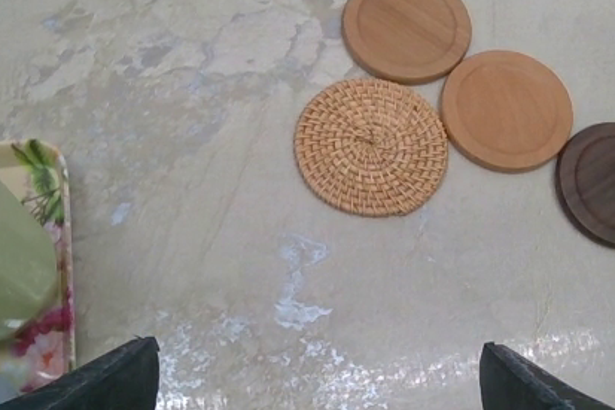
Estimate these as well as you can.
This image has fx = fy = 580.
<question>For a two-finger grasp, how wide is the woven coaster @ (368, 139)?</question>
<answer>approx. 98 millimetres</answer>
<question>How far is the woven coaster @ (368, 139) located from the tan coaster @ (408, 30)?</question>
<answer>approx. 90 millimetres</answer>
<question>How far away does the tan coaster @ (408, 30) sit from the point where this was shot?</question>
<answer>approx. 401 millimetres</answer>
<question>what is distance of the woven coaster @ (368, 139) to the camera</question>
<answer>approx. 375 millimetres</answer>
